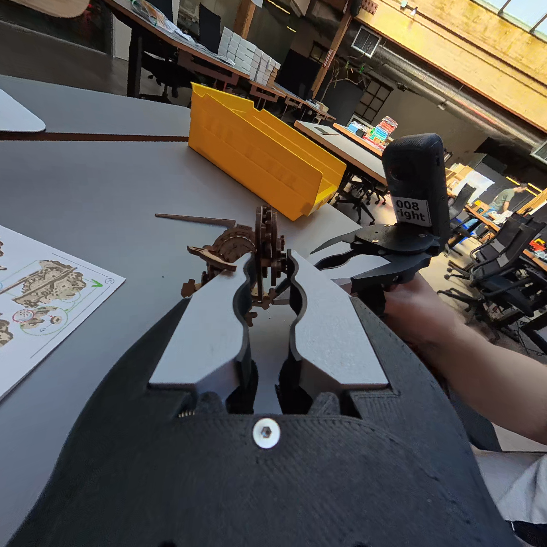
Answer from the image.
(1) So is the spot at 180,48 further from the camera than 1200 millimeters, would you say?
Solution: yes
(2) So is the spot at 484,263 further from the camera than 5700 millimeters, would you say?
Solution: no
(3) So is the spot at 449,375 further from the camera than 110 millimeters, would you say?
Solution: yes
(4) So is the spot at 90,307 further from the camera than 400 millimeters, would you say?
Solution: no
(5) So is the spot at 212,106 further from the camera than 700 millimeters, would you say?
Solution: no
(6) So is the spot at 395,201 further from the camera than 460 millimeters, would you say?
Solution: no
